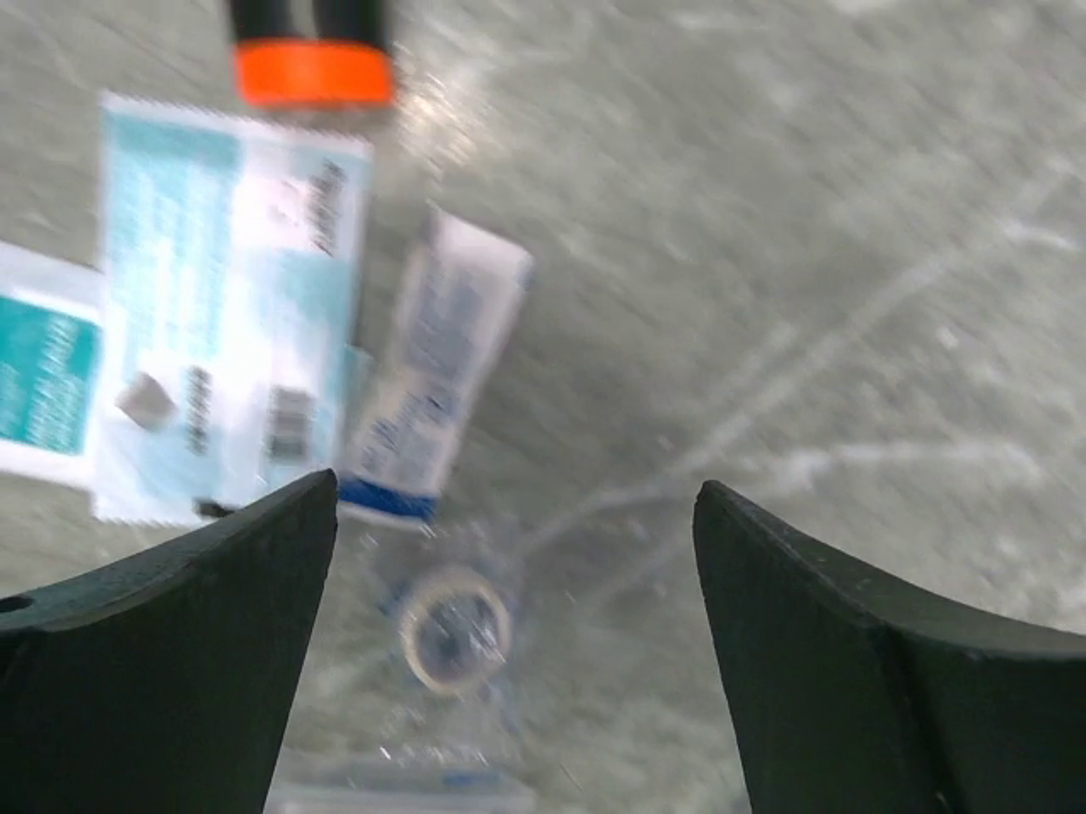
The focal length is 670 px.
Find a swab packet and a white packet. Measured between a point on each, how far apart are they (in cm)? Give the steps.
Swab packet: pixel (231, 216), depth ≈ 16.1 cm
White packet: pixel (51, 297), depth ≈ 16.1 cm
Gap in the image plane ≈ 4.9 cm
Depth gap = 16.1 - 16.1 = 0.0 cm
Total distance = √(gap in the image plane² + depth gap²) = √(4.9² + 0.0²) = 4.9 cm
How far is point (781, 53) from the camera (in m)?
0.17
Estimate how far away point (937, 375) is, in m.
0.21
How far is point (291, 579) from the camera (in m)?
0.12
